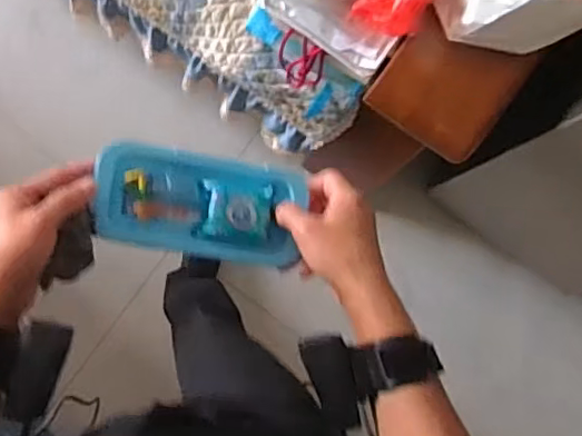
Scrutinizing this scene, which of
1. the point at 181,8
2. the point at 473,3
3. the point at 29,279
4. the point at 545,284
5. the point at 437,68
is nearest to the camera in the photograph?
the point at 29,279

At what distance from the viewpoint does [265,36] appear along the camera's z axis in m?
1.064

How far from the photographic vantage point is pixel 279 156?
1440mm

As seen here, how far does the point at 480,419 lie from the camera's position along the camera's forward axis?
1.583m

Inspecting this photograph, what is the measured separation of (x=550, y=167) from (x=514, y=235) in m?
0.181

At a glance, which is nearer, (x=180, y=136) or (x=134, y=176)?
(x=134, y=176)

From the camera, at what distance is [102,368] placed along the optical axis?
4.698 ft

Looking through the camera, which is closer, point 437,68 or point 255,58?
point 437,68

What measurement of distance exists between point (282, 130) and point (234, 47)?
0.738 feet

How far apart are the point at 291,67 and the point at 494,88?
12.48 inches

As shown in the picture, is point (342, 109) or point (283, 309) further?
point (283, 309)

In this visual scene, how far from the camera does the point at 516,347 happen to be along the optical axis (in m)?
1.570

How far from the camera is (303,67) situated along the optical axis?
3.495 feet

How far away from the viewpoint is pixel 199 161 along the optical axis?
0.535m

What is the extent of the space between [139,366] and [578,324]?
38.94 inches

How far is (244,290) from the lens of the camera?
153.8 centimetres

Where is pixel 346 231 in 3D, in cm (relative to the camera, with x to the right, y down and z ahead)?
(4.1, 1.1, 50.9)

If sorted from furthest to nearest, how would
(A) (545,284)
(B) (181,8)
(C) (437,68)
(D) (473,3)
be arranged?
(A) (545,284) → (B) (181,8) → (C) (437,68) → (D) (473,3)

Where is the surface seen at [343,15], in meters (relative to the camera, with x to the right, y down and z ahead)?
(0.079, -0.321, 1.031)

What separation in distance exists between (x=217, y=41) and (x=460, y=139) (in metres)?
0.457

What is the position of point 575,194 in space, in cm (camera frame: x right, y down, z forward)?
(58.0, -5.1, 143.1)

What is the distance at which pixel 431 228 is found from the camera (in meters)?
1.575

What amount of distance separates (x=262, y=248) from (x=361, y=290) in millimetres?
97
